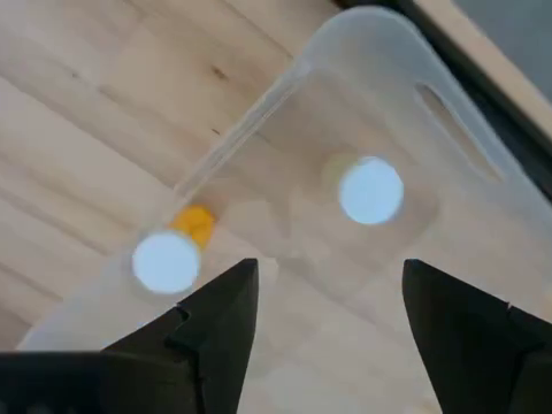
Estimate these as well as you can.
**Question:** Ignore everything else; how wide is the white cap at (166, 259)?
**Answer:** 2.7cm

